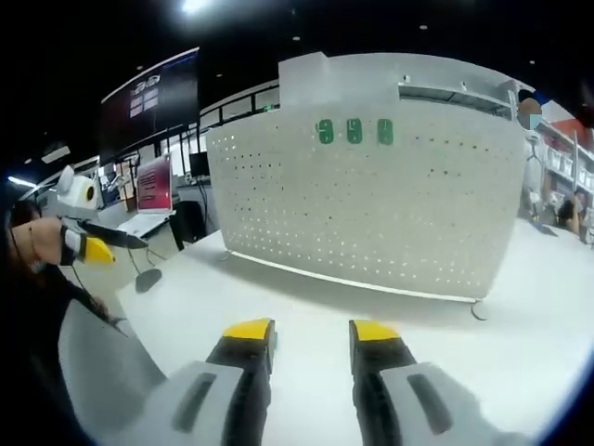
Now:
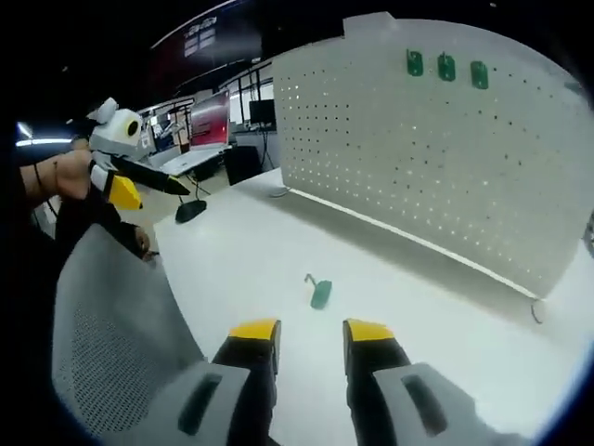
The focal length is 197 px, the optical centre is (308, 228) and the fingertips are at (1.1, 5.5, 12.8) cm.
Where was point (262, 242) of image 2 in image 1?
[216, 306]
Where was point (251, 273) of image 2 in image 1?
[213, 333]
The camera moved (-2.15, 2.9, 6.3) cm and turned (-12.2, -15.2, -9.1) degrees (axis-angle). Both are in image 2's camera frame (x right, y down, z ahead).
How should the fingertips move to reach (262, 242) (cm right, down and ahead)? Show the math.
In image 1: (216, 306)
Lens distortion: too large to triangulate
Estimated depth ≈ 36.1 cm
Right of the camera ≈ -8.7 cm
Down from the camera ≈ 2.7 cm
Offset = (right, down, depth) - fingertips = (-8.7, 2.7, 36.1) - (1.1, 5.5, 12.8) = (-9.8, -2.8, 23.3) cm
Is that point where the fingertips would close? no
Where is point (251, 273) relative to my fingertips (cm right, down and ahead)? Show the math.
In image 1: (213, 333)
Lens distortion: too large to triangulate
Estimated depth ≈ 29.7 cm
Right of the camera ≈ -8.9 cm
Down from the camera ≈ 7.1 cm
Offset = (right, down, depth) - fingertips = (-8.9, 7.1, 29.7) - (1.1, 5.5, 12.8) = (-10.0, 1.6, 16.9) cm
Is that point where the fingertips would close? no
